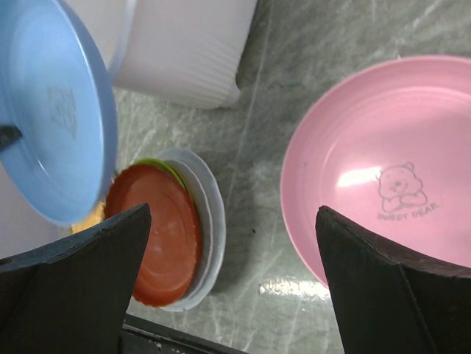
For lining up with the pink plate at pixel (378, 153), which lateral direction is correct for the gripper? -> right
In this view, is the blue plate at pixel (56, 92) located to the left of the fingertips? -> yep
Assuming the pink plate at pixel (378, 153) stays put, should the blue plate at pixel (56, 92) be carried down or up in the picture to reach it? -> down
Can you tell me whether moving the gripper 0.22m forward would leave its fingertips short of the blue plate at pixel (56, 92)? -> nope
